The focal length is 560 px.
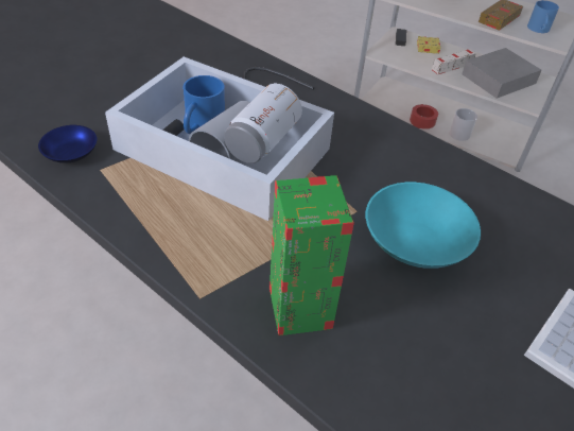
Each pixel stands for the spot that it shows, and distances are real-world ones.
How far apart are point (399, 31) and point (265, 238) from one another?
1.85 m

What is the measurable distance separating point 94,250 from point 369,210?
1.28 m

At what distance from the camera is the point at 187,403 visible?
150.2 centimetres

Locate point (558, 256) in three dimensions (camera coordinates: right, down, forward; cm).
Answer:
(39.0, 5.8, 81.6)

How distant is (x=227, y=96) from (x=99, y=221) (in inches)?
12.67

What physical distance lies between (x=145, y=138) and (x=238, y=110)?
5.92 inches

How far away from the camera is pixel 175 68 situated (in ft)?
3.18

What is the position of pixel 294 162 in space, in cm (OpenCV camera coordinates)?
(1.1, -7.8, 83.2)

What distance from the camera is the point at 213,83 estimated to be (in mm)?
954

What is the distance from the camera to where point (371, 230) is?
774mm

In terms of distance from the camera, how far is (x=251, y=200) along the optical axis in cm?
82.2

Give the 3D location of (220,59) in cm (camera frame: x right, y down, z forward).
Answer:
(-13.6, -31.5, 113.6)

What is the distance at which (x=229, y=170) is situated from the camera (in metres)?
0.81

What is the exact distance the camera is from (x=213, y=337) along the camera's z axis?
71.1 centimetres

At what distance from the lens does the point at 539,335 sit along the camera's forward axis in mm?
705

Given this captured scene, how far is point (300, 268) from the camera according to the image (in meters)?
0.61
